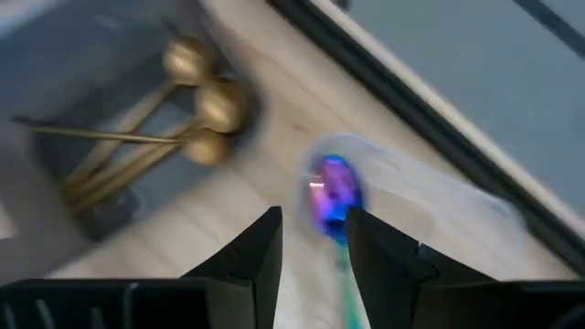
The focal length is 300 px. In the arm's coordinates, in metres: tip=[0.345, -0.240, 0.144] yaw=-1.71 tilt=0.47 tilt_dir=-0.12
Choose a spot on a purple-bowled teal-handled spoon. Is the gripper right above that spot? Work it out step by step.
Purple-bowled teal-handled spoon: pixel (335, 195)
Going straight down, the gripper lands at: (304, 205)
Error right in the image ≈ 0.022 m
Error up in the image ≈ 0.009 m
Image right, in the arm's axes = (cos(yaw), sin(yaw)) = (cos(-1.71), sin(-1.71)) = (-0.139, -0.990)
Image up, in the arm's axes = (-sin(yaw), cos(yaw)) = (0.990, -0.139)
Move = error right × image right + error up × image up = 0.022 × (-0.139, -0.990) + 0.009 × (0.990, -0.139) = (0.006, -0.023) m
Goal = tip + move = (0.345, -0.240) + (0.006, -0.023) = (0.351, -0.263) m
Distance to move = √(0.006² + (-0.023)²) = 0.024 m
Lined up (within 0.02 m)? 0.024 ≥ 0.02, so no
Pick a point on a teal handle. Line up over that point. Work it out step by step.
Teal handle: pixel (352, 314)
Going straight down, the gripper lands at: (304, 205)
Error right in the image ≈ 0.041 m
Error up in the image ≈ -0.091 m
Image right, in the arm's axes = (cos(yaw), sin(yaw)) = (cos(-1.71), sin(-1.71)) = (-0.139, -0.990)
Image up, in the arm's axes = (-sin(yaw), cos(yaw)) = (0.990, -0.139)
Move = error right × image right + error up × image up = 0.041 × (-0.139, -0.990) + (-0.091) × (0.990, -0.139) = (-0.096, -0.028) m
Goal = tip + move = (0.345, -0.240) + (-0.096, -0.028) = (0.249, -0.268) m
Distance to move = √((-0.096)² + (-0.028)²) = 0.100 m
Lined up before moving (within 0.02 m)? 0.100 ≥ 0.02, so no
